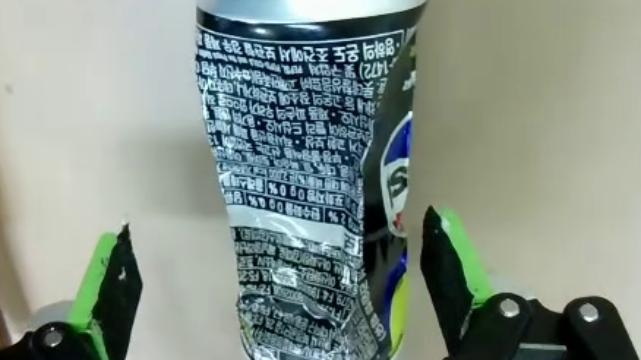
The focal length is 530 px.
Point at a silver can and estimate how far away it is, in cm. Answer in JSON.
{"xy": [308, 32], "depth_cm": 9.8}
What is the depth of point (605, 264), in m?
0.159
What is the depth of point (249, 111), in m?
0.111
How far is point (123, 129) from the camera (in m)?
0.173
